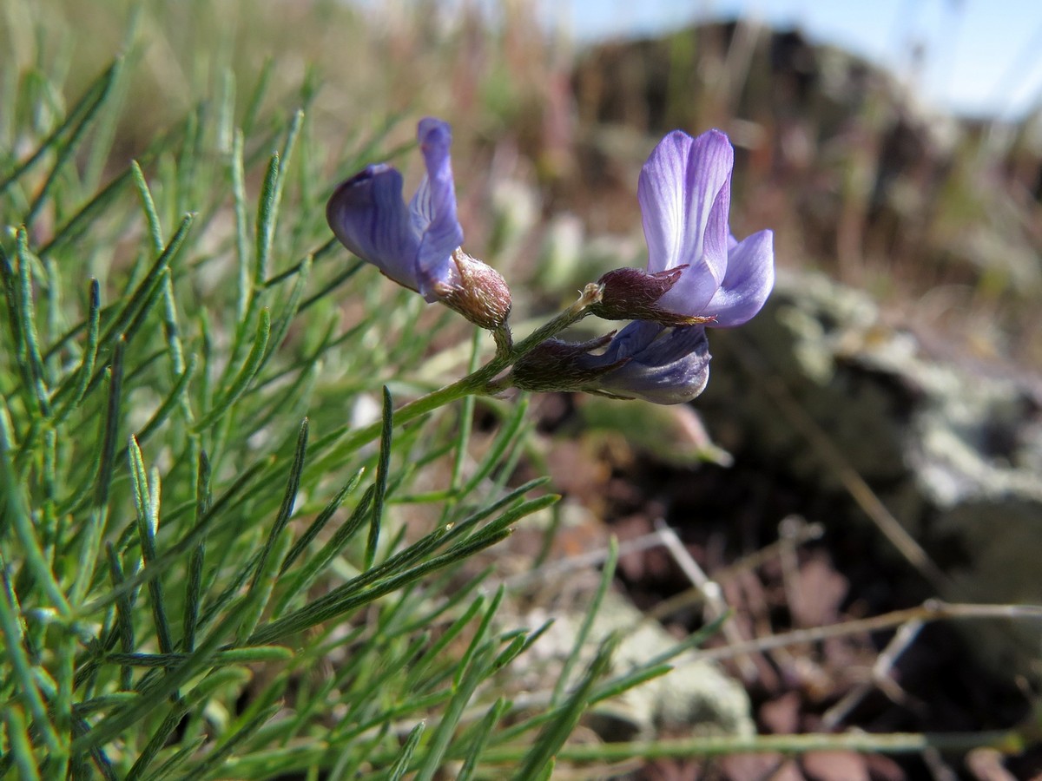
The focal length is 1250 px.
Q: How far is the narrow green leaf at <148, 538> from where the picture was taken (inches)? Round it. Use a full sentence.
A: The narrow green leaf at <148, 538> appears at a camera distance of 3 in.
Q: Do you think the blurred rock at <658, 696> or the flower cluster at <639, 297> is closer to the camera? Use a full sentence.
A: Of the blurred rock at <658, 696> and the flower cluster at <639, 297>, the camera is closer to the flower cluster.
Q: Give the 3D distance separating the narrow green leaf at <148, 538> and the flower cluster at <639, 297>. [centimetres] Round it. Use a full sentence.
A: The flower cluster at <639, 297> lies at a distance from the narrow green leaf at <148, 538> of about 3 cm.
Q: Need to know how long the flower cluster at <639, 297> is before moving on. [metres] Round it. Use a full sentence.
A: The longest measurement of the flower cluster at <639, 297> is around 0.03 m.
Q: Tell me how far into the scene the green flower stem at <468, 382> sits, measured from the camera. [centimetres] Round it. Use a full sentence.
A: In camera coordinates, the green flower stem at <468, 382> has a depth of 7 cm.
